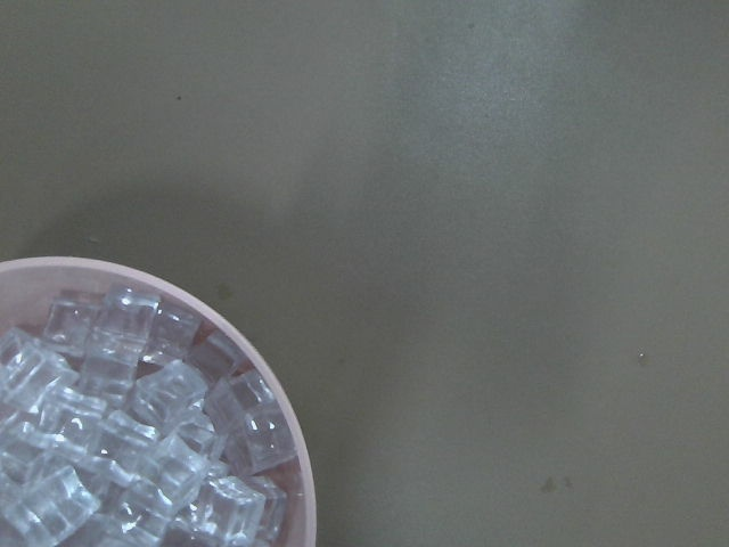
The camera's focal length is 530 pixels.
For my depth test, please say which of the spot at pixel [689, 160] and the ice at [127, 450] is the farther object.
The spot at pixel [689, 160]
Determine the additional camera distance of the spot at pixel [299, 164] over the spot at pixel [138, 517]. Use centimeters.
Approximately 7 cm
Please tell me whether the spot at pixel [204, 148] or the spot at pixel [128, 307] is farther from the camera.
The spot at pixel [204, 148]
